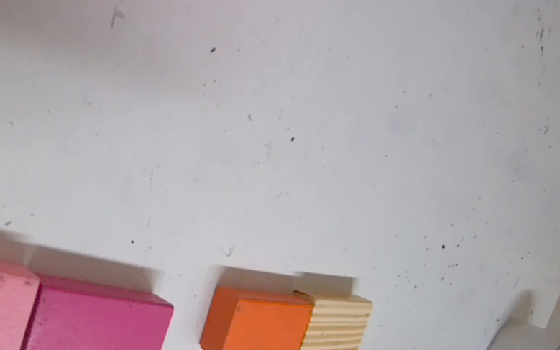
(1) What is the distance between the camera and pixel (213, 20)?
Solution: 19cm
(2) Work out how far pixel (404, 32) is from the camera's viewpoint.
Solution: 29cm
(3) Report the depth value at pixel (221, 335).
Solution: 21cm
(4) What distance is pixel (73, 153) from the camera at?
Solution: 15cm
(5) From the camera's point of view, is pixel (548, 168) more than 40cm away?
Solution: Yes
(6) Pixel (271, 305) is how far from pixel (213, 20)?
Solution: 12cm
